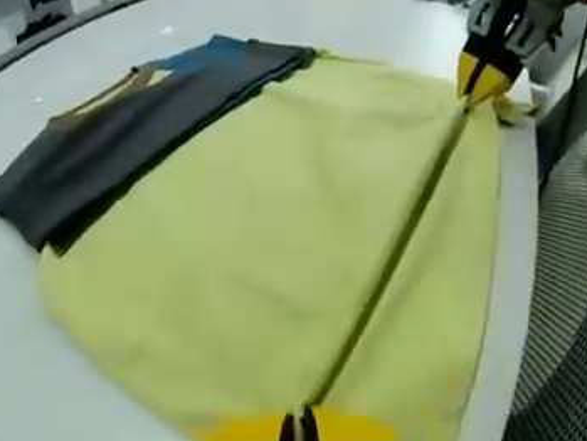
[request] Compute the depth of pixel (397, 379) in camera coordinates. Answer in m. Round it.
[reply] ~0.12 metres
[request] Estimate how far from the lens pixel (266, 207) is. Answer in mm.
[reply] ~196 millimetres
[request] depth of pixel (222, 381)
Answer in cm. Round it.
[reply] ~13 centimetres
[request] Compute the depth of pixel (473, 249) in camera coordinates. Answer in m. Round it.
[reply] ~0.17 metres
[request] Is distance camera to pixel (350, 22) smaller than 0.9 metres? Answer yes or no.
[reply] yes
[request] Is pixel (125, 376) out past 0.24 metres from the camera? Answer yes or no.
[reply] no
